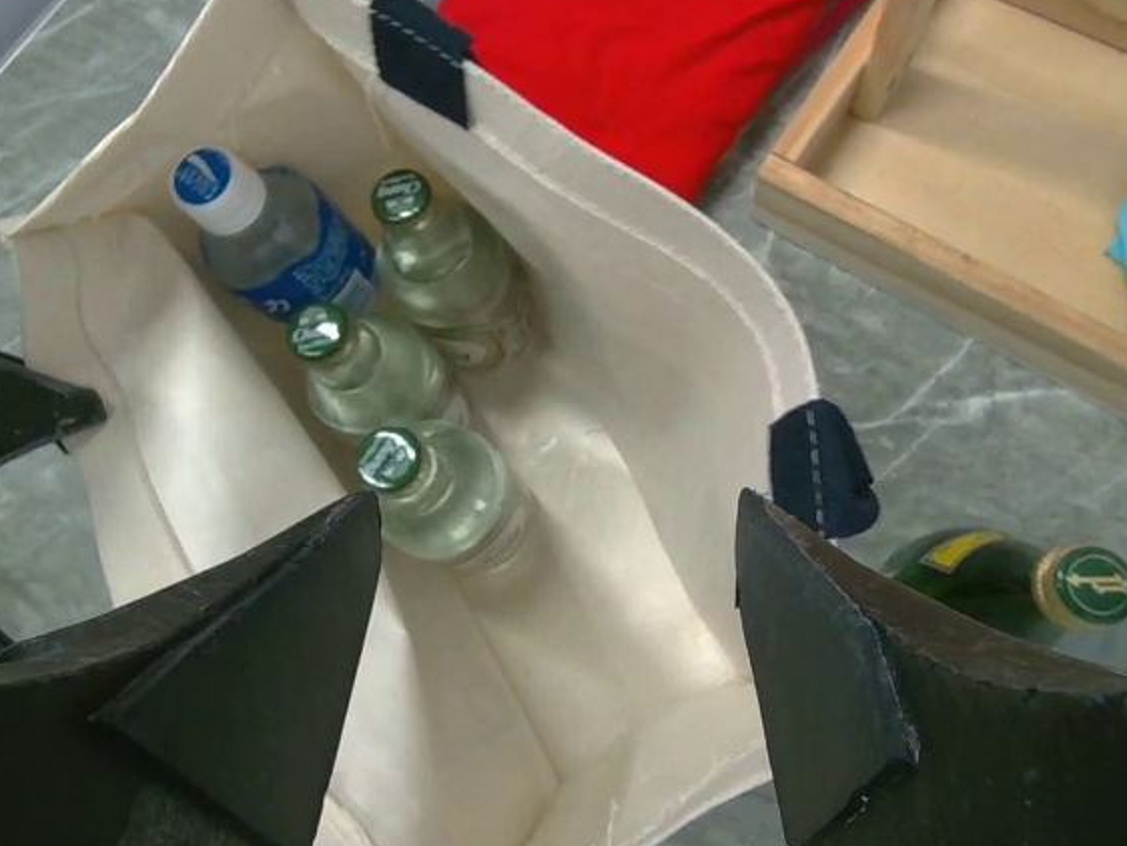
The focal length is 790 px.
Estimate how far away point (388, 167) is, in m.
0.340
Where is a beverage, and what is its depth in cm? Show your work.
Pixel: (277, 243)
Edge pixels: (225, 284), (319, 191)
Size in the image = √((319 − 225)² + (284 − 191)²) = 132 px
True size ≈ 5.7 cm
Depth = focal length × true size ÷ size in the image = 790 × 5.7 ÷ 132 = 34.1 cm
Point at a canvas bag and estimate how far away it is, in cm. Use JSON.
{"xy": [554, 714], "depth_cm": 42.9}
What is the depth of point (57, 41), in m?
0.614
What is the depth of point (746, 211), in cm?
50.5
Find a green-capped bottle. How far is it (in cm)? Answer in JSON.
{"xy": [1027, 590], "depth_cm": 27.5}
